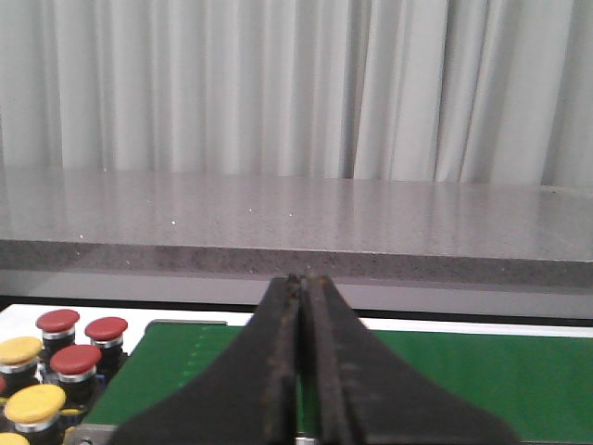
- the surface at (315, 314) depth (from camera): 9.6 cm
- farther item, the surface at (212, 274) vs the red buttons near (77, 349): The surface at (212, 274)
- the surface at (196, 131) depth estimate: 122.5 cm
